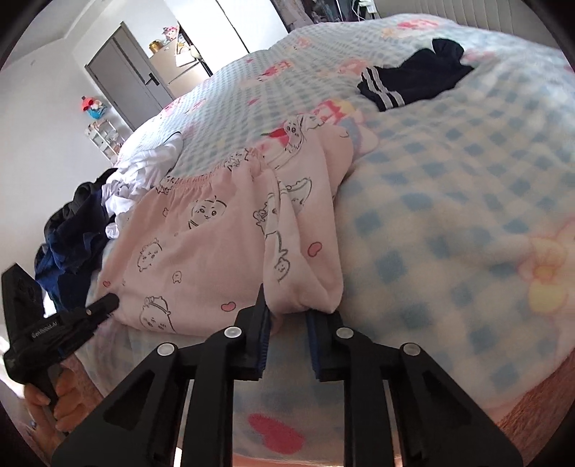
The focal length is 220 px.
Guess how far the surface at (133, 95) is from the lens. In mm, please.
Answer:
roughly 1920 mm
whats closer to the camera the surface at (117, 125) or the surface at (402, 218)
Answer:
the surface at (402, 218)
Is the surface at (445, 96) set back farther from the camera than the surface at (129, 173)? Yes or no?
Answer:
no
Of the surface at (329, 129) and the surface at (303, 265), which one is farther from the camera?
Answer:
the surface at (329, 129)
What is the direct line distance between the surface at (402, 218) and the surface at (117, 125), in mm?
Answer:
roughly 3309 mm
